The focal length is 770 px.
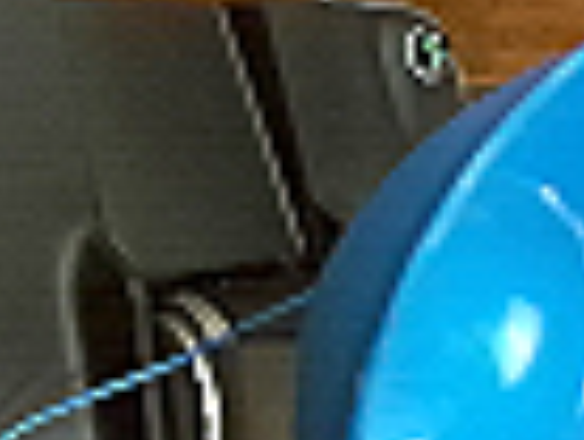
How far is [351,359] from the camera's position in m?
0.163

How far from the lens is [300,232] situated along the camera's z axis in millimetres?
639

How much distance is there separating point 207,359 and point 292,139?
0.252 metres

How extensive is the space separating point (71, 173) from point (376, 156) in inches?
11.36

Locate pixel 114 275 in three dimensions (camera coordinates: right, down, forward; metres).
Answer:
(-0.111, 0.035, 0.472)

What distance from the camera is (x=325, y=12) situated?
0.700 m

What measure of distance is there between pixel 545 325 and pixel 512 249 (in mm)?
23

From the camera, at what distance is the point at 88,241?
49.2 cm

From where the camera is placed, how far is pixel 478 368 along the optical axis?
201 millimetres

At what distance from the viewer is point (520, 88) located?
0.145 m

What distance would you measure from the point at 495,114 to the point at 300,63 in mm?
534

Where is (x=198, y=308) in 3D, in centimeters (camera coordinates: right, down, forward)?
(-5.6, 5.3, 46.0)

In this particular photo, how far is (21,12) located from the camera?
512 millimetres

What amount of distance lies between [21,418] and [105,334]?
70mm

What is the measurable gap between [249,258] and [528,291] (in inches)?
16.63

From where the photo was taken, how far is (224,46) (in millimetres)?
673

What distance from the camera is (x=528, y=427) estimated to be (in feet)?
0.677

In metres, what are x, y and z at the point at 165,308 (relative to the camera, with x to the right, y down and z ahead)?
(-0.077, 0.054, 0.462)
